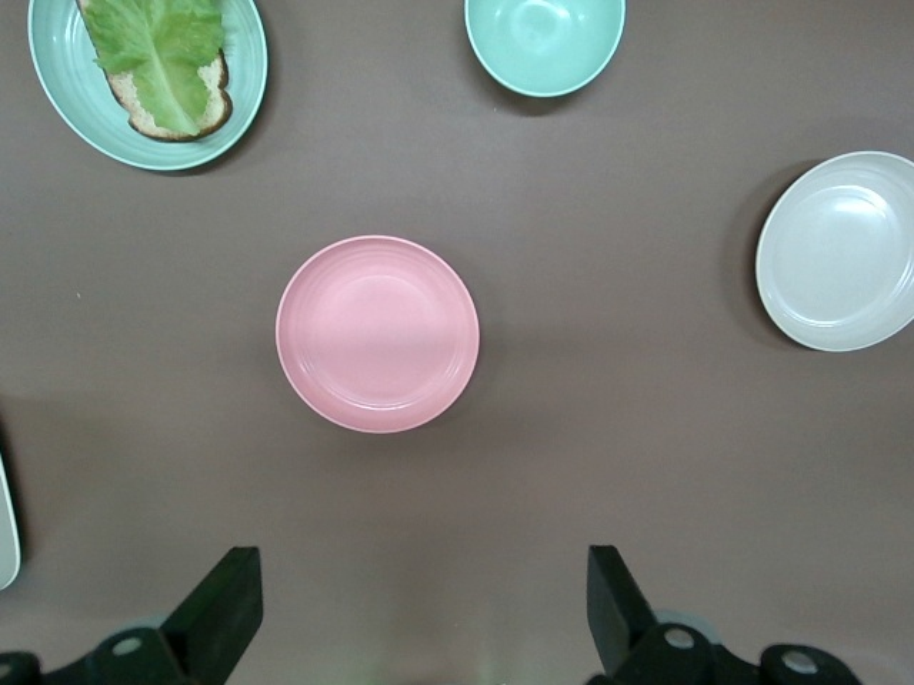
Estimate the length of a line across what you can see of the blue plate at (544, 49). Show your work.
True size ≈ 12.0 cm
Opposite edges: (474, 48), (616, 48)
Size in pixels = 616 − 474 = 142 px
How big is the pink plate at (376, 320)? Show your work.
True size ≈ 19.7 cm
Opposite edges: (276, 333), (477, 333)
Size in pixels = 477 − 276 = 201 px
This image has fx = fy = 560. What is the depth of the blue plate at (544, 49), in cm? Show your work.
Depth = focal length × true size ÷ size in pixels = 560 × 12.0 ÷ 142 = 47.3 cm
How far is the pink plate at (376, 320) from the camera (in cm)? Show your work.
Depth = focal length × true size ÷ size in pixels = 560 × 19.7 ÷ 201 = 54.9 cm
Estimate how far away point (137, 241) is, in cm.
53.7
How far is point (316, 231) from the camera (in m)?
0.542
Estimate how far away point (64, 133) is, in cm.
51.2
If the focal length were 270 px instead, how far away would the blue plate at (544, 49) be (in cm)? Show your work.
Depth = focal length × true size ÷ size in pixels = 270 × 12.0 ÷ 142 = 22.8 cm
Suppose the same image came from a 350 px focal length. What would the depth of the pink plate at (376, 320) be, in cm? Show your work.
Depth = focal length × true size ÷ size in pixels = 350 × 19.7 ÷ 201 = 34.3 cm
